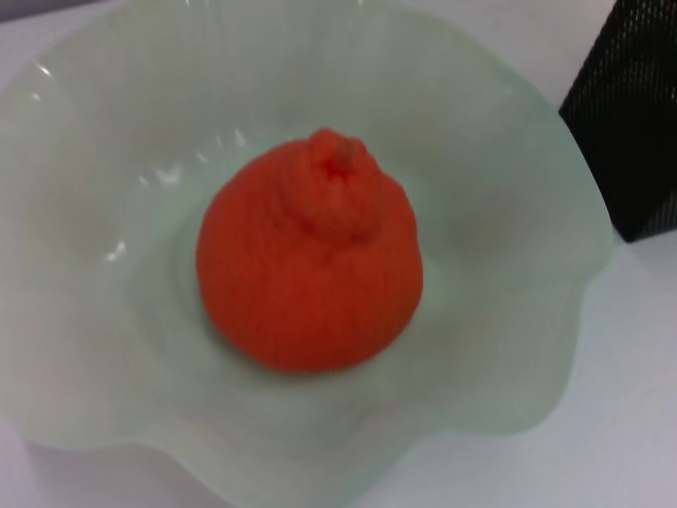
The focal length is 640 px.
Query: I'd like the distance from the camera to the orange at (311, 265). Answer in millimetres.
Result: The orange at (311, 265) sits about 214 millimetres away.
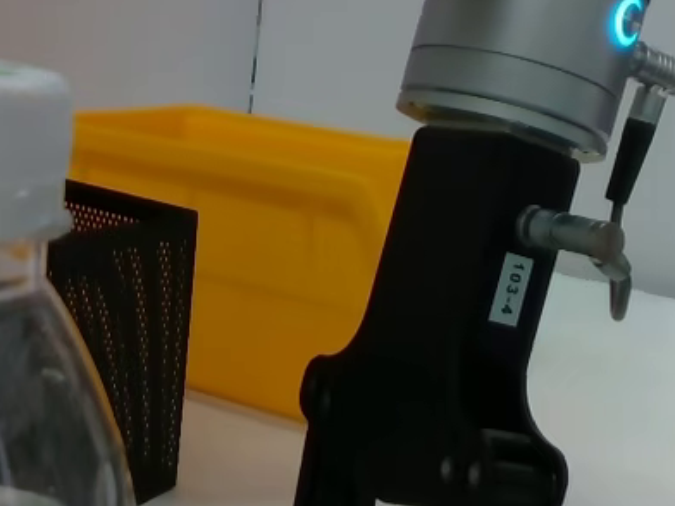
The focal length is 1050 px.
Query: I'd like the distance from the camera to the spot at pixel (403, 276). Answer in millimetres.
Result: The spot at pixel (403, 276) sits about 287 millimetres away.
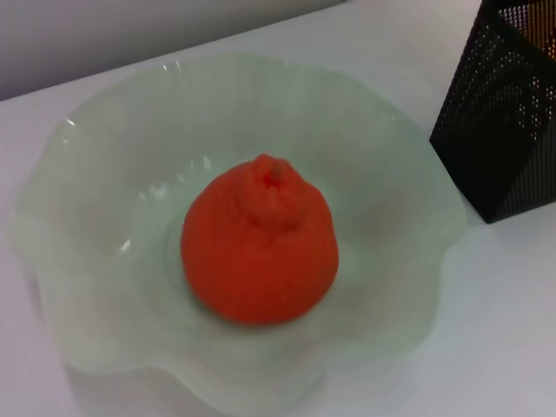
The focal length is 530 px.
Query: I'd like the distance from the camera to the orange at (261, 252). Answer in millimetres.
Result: The orange at (261, 252) sits about 253 millimetres away.
